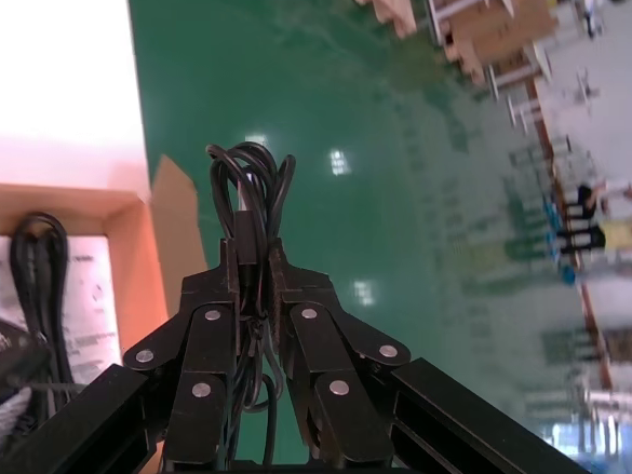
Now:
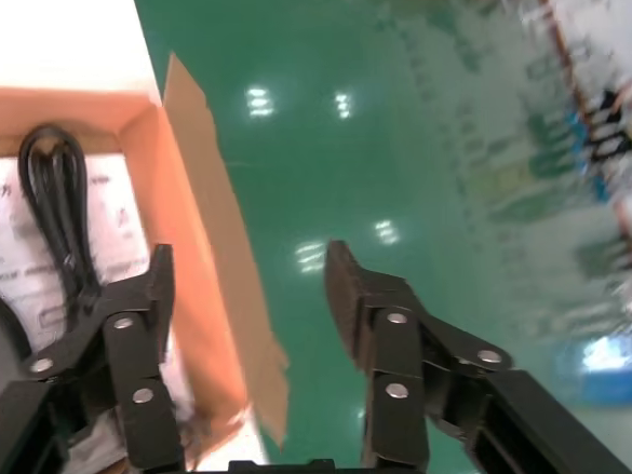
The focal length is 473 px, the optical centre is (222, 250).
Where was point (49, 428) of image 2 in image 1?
on the gripper
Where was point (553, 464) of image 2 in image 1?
on the gripper
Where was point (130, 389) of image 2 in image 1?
on the gripper
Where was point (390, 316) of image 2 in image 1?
on the gripper
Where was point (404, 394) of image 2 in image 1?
on the gripper
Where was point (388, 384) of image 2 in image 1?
on the gripper
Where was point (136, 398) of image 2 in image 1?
on the gripper
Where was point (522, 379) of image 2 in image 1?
on the gripper
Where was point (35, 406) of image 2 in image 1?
on the gripper
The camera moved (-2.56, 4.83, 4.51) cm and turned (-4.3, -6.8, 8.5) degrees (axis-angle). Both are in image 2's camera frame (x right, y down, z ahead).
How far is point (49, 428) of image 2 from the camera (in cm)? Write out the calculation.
Match in image 1: it moves with the camera, so can't triangulate
Depth by eye ≈ 9.2 cm
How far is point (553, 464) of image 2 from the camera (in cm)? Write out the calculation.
Match in image 1: it moves with the camera, so can't triangulate
Depth by eye ≈ 7.7 cm
